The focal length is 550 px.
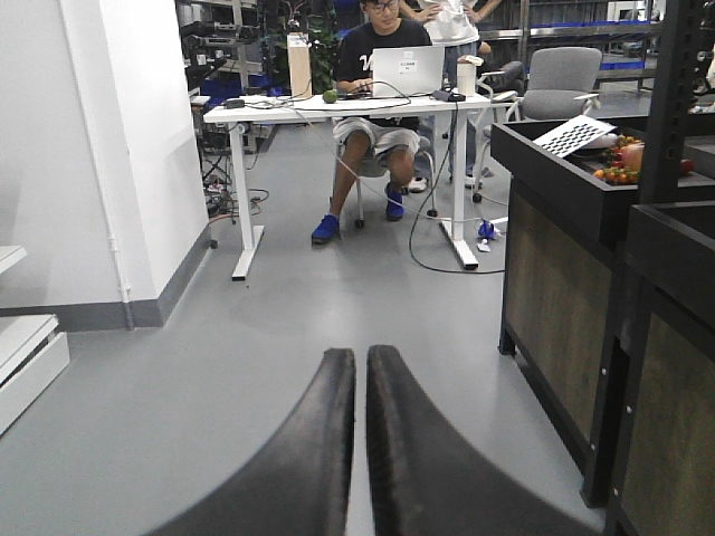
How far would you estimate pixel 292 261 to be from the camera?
270.9cm

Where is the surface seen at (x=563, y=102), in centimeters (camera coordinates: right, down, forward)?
(115.0, -82.5, 307.2)

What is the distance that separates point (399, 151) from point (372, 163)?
174mm

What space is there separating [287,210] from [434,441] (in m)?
3.461

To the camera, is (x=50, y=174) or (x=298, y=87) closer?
(x=50, y=174)

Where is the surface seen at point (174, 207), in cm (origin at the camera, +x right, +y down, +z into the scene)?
(-78.1, -19.1, 240.4)

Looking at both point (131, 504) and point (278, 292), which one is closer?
point (131, 504)

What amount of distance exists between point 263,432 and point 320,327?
592 mm

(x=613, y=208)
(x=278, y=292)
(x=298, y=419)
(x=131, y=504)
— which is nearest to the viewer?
(x=298, y=419)

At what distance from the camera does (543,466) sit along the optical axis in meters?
1.400

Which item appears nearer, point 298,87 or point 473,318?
point 473,318

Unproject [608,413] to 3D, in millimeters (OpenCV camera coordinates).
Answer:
(524, 338, 1156)

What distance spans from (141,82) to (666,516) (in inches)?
80.85

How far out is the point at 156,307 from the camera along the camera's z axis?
2.131 metres

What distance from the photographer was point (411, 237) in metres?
2.949

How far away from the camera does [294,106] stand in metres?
2.454

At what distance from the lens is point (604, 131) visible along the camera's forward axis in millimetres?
1430

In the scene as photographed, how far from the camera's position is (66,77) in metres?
1.813

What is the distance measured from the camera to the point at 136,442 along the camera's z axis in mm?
1540

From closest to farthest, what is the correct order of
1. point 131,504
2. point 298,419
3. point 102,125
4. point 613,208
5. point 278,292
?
point 298,419, point 613,208, point 131,504, point 102,125, point 278,292

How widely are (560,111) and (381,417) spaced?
10.821ft

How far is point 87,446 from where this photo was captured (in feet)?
5.044

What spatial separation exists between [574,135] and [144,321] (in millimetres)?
1654
